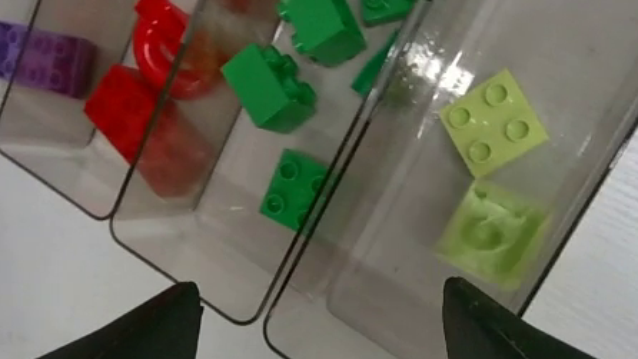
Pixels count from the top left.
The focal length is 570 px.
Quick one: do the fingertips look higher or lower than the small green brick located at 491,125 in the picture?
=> Lower
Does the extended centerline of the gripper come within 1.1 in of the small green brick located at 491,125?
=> No
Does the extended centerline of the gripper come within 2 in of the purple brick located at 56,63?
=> No
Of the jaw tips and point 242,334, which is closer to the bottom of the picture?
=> Point 242,334
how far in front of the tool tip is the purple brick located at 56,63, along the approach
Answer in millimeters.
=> 149 mm
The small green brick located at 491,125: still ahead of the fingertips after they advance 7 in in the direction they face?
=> No
